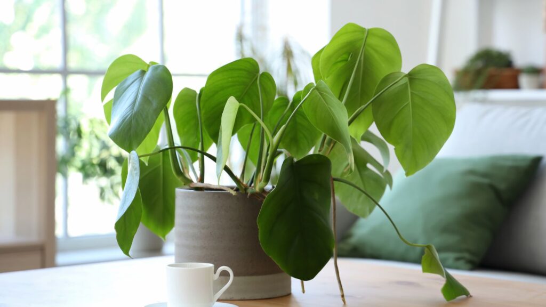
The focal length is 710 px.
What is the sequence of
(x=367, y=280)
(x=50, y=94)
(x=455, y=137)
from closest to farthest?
(x=367, y=280)
(x=455, y=137)
(x=50, y=94)

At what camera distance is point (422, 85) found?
0.99 metres

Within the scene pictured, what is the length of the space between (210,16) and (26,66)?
3.19 ft

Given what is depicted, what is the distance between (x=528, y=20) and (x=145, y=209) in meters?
3.04

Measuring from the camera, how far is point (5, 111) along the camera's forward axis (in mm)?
2189

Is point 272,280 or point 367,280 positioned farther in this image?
point 367,280

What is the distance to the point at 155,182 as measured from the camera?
46.2 inches

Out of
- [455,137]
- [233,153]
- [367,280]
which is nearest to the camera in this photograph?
[367,280]

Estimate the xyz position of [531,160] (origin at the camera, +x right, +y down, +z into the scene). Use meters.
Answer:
(0.69, 0.02, 1.89)

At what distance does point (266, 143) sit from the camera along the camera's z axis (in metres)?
1.07

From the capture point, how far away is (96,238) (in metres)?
3.21

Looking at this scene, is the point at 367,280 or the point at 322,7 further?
the point at 322,7

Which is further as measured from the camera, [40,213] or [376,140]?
[40,213]

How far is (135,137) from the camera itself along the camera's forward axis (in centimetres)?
85

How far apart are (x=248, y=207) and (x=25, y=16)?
2.29m

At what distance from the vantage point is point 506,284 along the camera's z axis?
1.26 metres

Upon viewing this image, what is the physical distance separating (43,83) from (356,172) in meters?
2.17

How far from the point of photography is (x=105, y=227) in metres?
3.26

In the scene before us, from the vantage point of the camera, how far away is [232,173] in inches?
40.1

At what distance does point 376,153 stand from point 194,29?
1.11m

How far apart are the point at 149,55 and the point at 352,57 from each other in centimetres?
240

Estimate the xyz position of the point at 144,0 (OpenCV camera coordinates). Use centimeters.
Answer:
(-60, -71, 331)

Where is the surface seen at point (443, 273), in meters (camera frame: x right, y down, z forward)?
(0.25, 0.18, 1.04)
